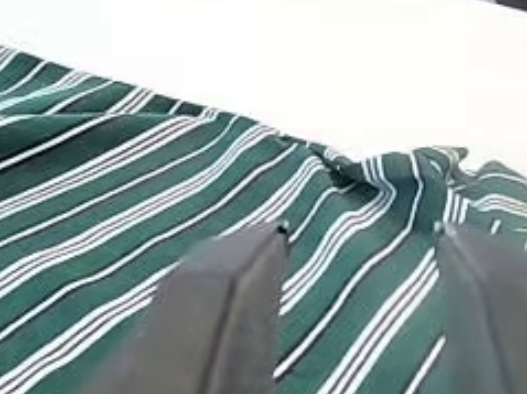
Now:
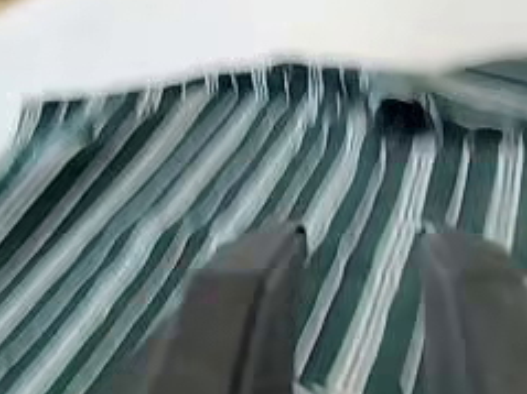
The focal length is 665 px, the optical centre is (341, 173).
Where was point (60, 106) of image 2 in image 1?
[35, 63]
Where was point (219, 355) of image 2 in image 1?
on the gripper
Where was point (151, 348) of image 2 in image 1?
on the gripper
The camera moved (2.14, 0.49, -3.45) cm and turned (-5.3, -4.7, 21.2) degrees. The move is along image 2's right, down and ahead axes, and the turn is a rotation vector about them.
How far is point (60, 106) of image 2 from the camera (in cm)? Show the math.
Same point in image 1: (35, 63)
Lens distortion: small
Corrected for the turn = (35, 63) rotated by (5.3, 4.7, -21.2) degrees = (65, 112)
Parallax in y = 112 − 106 = 6 px, too small to triangulate
Depth by eye ≈ 40.7 cm
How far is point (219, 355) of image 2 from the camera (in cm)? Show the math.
Same point in image 1: it moves with the camera, so can't triangulate
Depth by eye ≈ 6.6 cm
